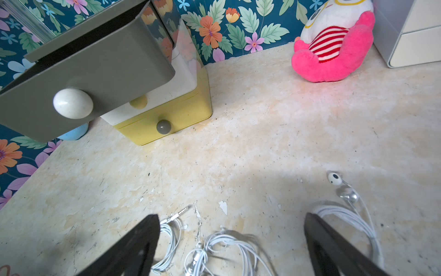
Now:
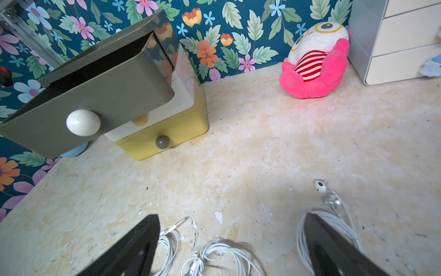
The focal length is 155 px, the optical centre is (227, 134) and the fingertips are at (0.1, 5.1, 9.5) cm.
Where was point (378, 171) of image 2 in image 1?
[401, 163]
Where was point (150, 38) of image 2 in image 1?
[146, 8]
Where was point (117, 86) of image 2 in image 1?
[109, 61]
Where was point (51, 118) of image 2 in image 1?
[37, 97]
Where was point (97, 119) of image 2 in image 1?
[89, 100]
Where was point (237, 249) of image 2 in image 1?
[242, 241]
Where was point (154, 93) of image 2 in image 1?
[151, 72]
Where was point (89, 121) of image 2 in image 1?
[80, 101]
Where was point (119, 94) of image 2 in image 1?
[112, 71]
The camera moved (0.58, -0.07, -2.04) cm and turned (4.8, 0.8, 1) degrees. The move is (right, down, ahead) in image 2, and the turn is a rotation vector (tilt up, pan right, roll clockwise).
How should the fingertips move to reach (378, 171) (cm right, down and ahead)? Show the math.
Match in image 1: (401, 163)
Lens distortion: small
With the camera's turn undone = (401, 163) rotated by (-4.8, -0.8, -1) degrees = (400, 173)
Disparity in x = 400 − 378 = 22 px
Pixels from centre = 400 − 227 = 173 px
Depth = (focal length × move right − pixels from centre × move ahead) ÷ disparity = (155 × 0.58 − 173 × (-2.04)) ÷ 22 = (89.9 − (-352.92)) ÷ 22 = 442.82 ÷ 22 = 20.1 cm
Right of the camera ≈ 19.7 cm
Down from the camera ≈ 4.5 cm
From the fingertips = (right, down, depth) − fingertips = (19.7, 4.5, 20.1) − (0.1, 5.1, 9.5) = (19.6, -0.6, 10.6) cm
Is that point where the fingertips would close? no
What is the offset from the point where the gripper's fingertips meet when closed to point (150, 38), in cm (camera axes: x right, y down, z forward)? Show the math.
Match in image 1: (146, 8)
Lens distortion: small
With the camera's turn undone = (146, 8) rotated by (-4.8, -0.8, -1) degrees = (146, 29)
Disparity in y = 29 − 38 = -9 px, too small to triangulate
Depth by eye ≈ 21.3 cm
Right of the camera ≈ -10.7 cm
Down from the camera ≈ -12.3 cm
From the fingertips = (right, down, depth) − fingertips = (-10.7, -12.3, 21.3) − (0.1, 5.1, 9.5) = (-10.8, -17.4, 11.8) cm
Is that point where the fingertips would close? no
